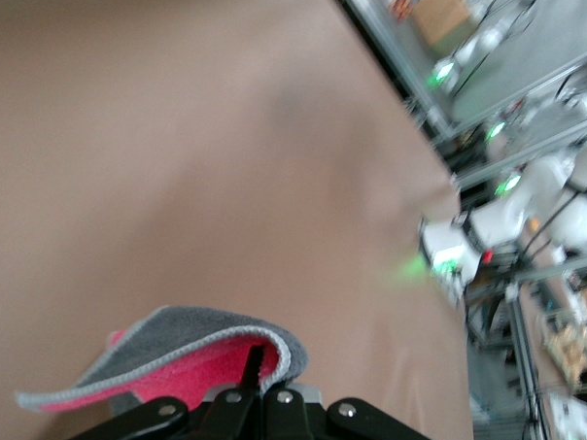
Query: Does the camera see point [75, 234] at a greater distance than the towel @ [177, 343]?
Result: Yes
